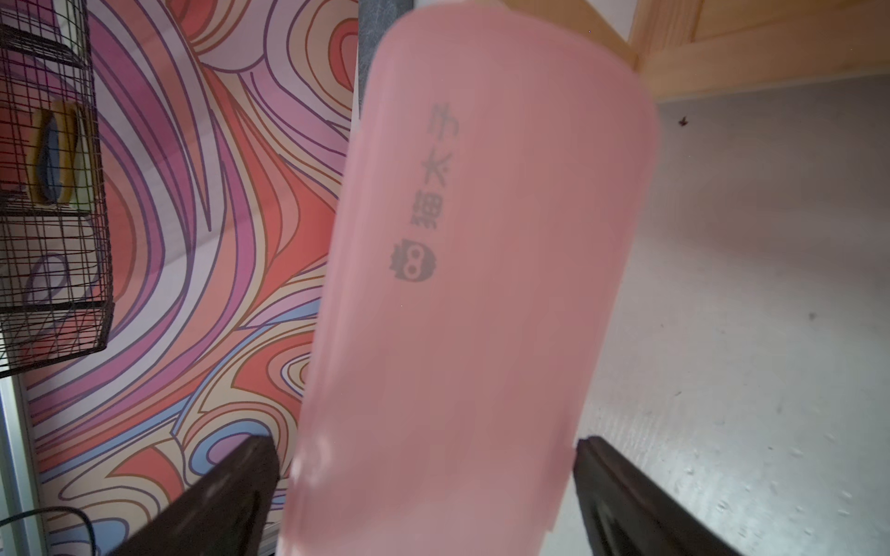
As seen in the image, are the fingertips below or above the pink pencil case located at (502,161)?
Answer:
In the image, the fingertips are below the pink pencil case located at (502,161).
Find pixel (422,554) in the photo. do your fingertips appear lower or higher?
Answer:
In the photo, the fingertips appear higher than pixel (422,554).
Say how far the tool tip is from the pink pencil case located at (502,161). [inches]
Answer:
3.2 inches away.
